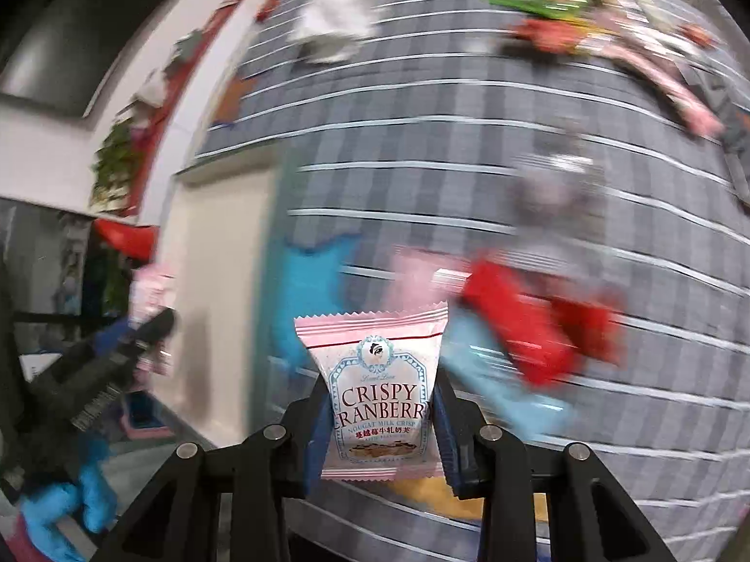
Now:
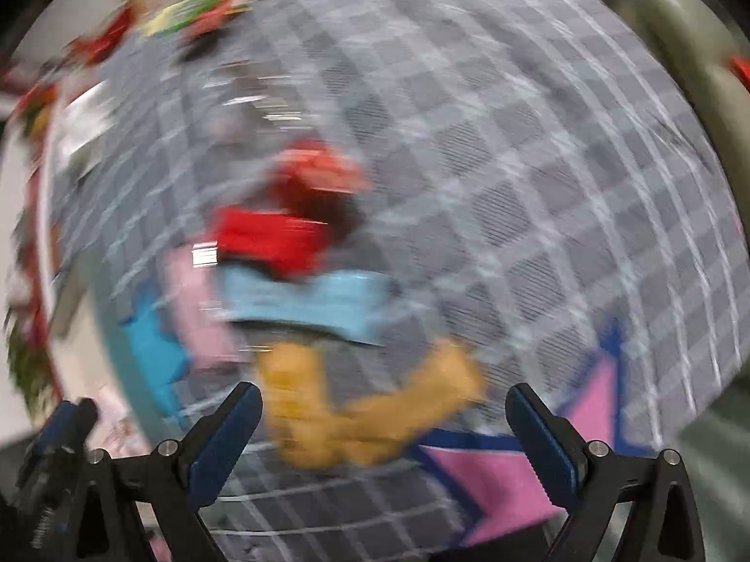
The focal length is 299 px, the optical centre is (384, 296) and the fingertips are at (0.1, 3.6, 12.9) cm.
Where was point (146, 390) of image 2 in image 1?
[277, 324]
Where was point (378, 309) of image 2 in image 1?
[548, 434]
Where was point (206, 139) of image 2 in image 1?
[508, 173]
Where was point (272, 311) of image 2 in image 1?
[473, 377]
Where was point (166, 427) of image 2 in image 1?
[270, 365]
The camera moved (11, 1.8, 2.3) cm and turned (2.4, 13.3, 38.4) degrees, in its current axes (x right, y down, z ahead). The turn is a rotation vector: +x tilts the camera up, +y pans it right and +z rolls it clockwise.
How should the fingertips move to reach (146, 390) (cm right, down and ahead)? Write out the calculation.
Match in image 1: (277, 324)
Lens distortion: too large to triangulate
Depth by eye ≈ 19.7 cm
Right of the camera ≈ -21.7 cm
Down from the camera ≈ 8.5 cm
From the fingertips = (right, down, depth) − fingertips = (-21.7, 8.5, 19.7) − (0.1, 3.6, 12.9) = (-21.8, 4.9, 6.8) cm
If I closed now, would that point be between the fingertips? no
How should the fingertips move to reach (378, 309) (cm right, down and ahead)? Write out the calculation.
Match in image 1: (548, 434)
Lens distortion: too large to triangulate
Depth by eye ≈ 16.6 cm
Right of the camera = (x − centre x) × depth ÷ focal length = (378 − 384) × 16.6 ÷ 299 = -0.3 cm
Down from the camera = (y − centre y) × depth ÷ focal length = (309 − 296) × 16.6 ÷ 299 = 0.7 cm
From the fingertips = (right, down, depth) − fingertips = (-0.3, 0.7, 16.6) − (0.1, 3.6, 12.9) = (-0.4, -2.9, 3.7) cm
If I closed now, would that point be between the fingertips? no
